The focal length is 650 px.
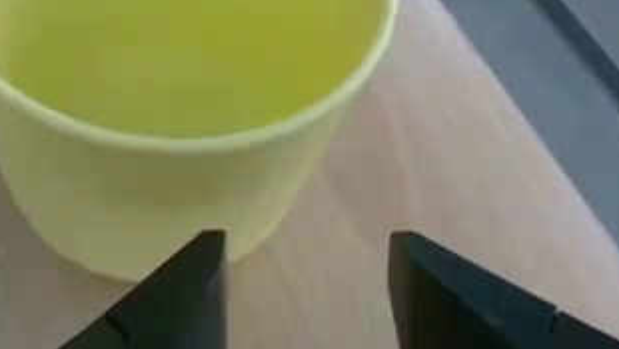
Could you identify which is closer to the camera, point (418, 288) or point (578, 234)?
point (418, 288)

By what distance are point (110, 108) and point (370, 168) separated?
0.084 m

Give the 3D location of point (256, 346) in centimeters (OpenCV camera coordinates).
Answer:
(-1.5, 4.7, 17.9)

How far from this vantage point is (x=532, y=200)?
0.221 metres

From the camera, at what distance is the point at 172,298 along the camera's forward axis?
7.7 cm

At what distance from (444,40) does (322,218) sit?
90 millimetres

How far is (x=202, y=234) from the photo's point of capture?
10.0cm

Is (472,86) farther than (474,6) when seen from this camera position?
No

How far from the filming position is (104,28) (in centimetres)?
17.1

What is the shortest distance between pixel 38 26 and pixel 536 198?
0.535ft

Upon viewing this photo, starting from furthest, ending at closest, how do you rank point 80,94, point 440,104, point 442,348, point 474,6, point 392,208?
point 474,6
point 440,104
point 392,208
point 80,94
point 442,348

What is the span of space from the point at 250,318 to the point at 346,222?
0.139ft

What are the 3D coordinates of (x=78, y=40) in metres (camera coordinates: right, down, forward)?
(-0.062, -0.036, 0.169)

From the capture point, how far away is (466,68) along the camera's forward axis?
9.49 inches

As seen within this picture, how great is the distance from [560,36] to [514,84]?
0.241m

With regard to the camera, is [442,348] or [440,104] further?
[440,104]

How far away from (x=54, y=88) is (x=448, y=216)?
0.125 m

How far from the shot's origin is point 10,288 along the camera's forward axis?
0.307m

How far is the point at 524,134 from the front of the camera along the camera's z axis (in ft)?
0.764

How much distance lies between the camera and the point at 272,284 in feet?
0.616

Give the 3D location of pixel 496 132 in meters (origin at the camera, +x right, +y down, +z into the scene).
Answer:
(0.064, -0.015, 0.231)

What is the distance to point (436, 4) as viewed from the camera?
0.253m

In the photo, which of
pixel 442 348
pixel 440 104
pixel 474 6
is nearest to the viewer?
pixel 442 348
